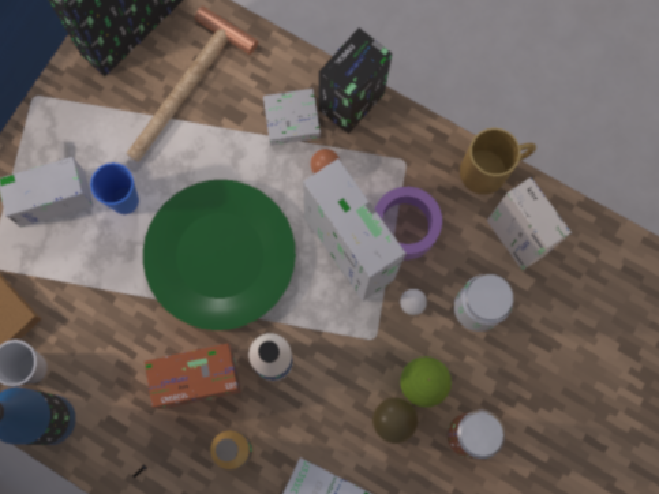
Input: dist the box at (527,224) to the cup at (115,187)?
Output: Approximately 2.1 feet.
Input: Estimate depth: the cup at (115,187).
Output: Estimated at 5.1 feet.
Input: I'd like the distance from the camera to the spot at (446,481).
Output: Somewhere near 4.9 feet.
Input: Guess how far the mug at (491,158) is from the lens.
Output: Roughly 5.2 feet from the viewpoint.
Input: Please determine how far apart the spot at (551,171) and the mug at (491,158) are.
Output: About 2.7 feet, straight-line.
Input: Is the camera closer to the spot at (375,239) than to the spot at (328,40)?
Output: Yes
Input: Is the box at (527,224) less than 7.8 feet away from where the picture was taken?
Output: Yes
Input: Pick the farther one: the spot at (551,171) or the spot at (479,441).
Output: It would be the spot at (551,171).
